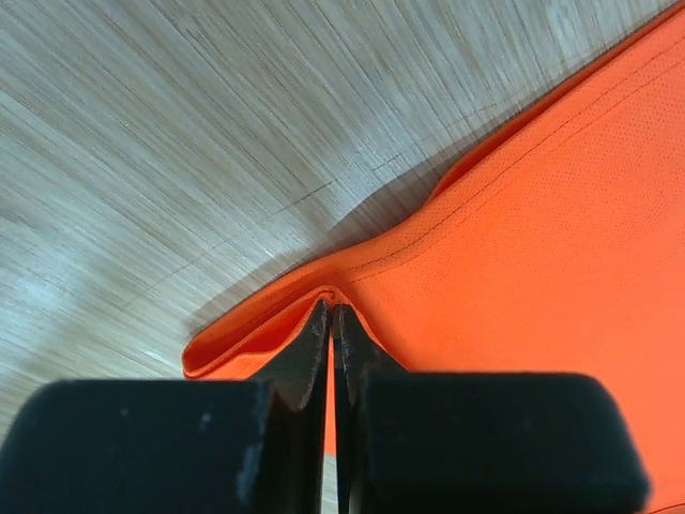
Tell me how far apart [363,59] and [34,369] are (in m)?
0.19

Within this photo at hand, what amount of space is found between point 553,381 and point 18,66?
0.482ft

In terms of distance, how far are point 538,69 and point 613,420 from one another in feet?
0.43

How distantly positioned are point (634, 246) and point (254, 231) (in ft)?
0.53

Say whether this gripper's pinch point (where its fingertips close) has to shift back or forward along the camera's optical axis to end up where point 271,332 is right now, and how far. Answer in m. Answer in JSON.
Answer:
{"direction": "forward", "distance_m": 0.023}

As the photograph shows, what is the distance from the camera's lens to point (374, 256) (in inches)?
6.45

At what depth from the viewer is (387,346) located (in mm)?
194

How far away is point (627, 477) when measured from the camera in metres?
0.03

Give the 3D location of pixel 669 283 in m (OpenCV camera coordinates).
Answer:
(0.154, 0.011, 0.196)

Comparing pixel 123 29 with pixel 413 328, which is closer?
pixel 123 29

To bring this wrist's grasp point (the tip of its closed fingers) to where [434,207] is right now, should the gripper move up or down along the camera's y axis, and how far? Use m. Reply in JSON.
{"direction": "up", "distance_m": 0.037}

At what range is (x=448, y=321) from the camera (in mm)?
193

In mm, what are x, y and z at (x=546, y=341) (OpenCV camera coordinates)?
(103, 41, 211)

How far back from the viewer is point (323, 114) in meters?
0.13

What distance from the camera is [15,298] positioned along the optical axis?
6.36 inches

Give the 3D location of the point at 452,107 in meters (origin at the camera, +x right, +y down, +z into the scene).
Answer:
(0.036, -0.050, 0.137)

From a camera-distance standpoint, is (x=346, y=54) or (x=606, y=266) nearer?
(x=346, y=54)

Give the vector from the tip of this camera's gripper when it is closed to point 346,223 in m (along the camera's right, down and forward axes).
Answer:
(0.004, -0.032, 0.011)

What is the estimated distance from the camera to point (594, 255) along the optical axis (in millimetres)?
180

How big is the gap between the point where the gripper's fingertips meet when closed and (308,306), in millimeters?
22

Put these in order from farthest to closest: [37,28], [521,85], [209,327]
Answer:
[209,327] → [521,85] → [37,28]

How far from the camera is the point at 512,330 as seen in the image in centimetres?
20.3

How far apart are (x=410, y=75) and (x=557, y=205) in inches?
3.11

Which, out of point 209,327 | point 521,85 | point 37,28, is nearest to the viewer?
point 37,28

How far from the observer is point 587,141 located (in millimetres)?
148

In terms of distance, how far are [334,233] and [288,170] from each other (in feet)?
0.10
